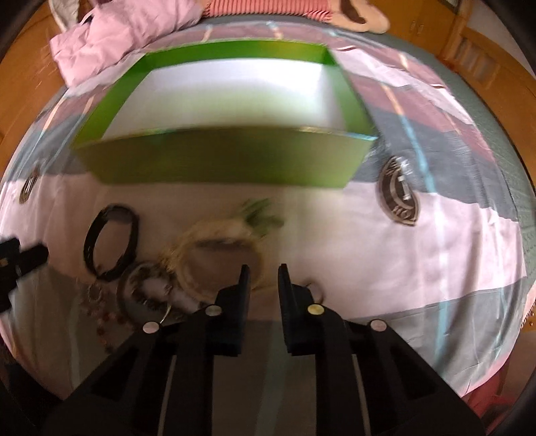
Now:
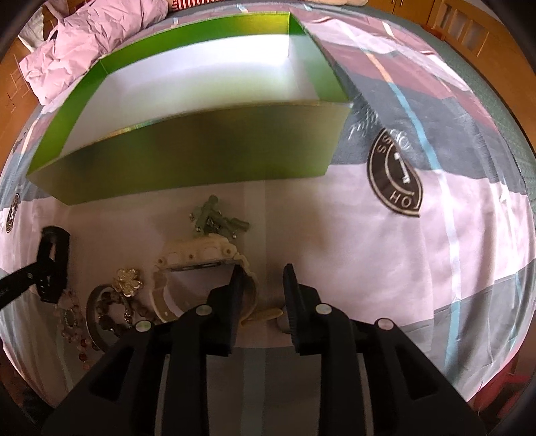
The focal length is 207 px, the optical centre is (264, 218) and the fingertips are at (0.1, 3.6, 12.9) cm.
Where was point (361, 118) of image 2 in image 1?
[375, 146]
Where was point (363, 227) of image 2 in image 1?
[370, 231]
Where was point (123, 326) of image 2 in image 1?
[158, 300]
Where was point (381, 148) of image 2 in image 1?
[388, 171]
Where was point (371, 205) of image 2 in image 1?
[378, 215]
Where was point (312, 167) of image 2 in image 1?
[335, 181]
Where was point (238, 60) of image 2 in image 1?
[273, 79]
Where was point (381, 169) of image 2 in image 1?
[387, 188]
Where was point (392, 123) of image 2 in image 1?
[399, 152]
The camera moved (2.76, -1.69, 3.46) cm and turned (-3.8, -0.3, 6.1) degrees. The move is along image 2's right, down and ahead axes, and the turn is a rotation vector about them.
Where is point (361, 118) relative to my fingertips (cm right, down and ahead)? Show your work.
In image 1: (375, 146)
Lens distortion: too large to triangulate
Depth by eye ~ 16.5 cm
Right of the camera ~ 9.3 cm
Down from the camera ~ -9.6 cm
Offset = (right, down, depth) - fingertips = (9.3, -9.6, 16.5) - (0.1, 3.6, 12.9) = (9.2, -13.2, 3.6) cm
Between the fingers? no
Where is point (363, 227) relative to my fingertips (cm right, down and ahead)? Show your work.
In image 1: (370, 231)
Lens distortion: small
Without the rotation = (370, 231) rotated by (3.8, 0.3, -6.1) degrees = (371, 206)
Parallax in y = 206 - 227 = -21 px
Pixels from centre = 206 - 218 = -12 px
Depth = (focal length * move down - pixels from centre * move ahead) / parallax = (207 * (-1.69) - (-12) * 3.46) / (-21) = (-349.83 - (-41.52)) / (-21) = -308.31 / (-21) = 14.7 cm
Right of the camera ~ 7.6 cm
Down from the camera ~ 0.6 cm
Offset = (right, down, depth) - fingertips = (7.6, 0.6, 14.7) - (0.1, 3.6, 12.9) = (7.5, -3.0, 1.8) cm
Between the fingers? no
